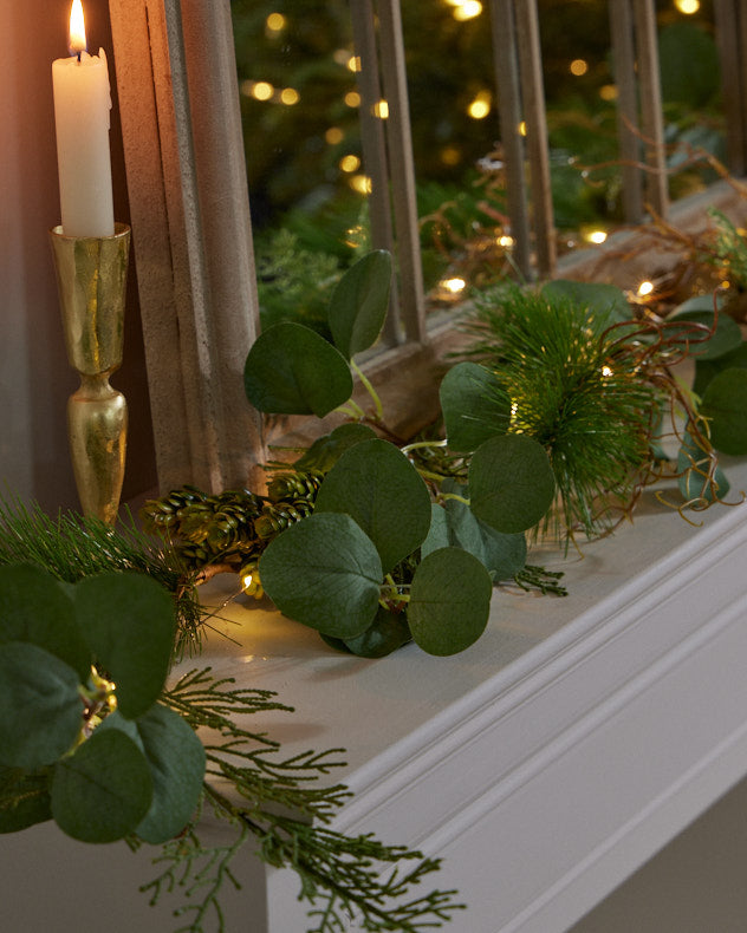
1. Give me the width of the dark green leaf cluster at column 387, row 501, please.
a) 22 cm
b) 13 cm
b
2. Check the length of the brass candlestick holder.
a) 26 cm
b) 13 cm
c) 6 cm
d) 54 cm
b
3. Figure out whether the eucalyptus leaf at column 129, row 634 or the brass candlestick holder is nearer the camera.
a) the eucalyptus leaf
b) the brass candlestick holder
a
